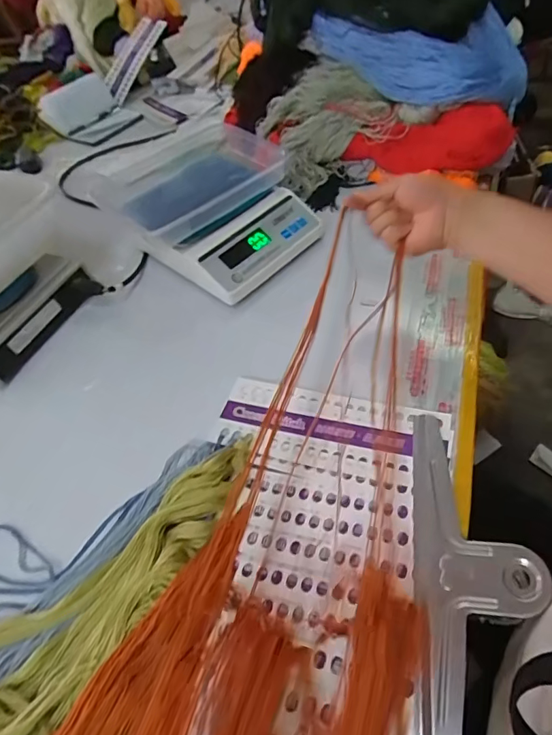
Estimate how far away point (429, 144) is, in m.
0.665
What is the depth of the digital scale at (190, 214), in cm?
65.1
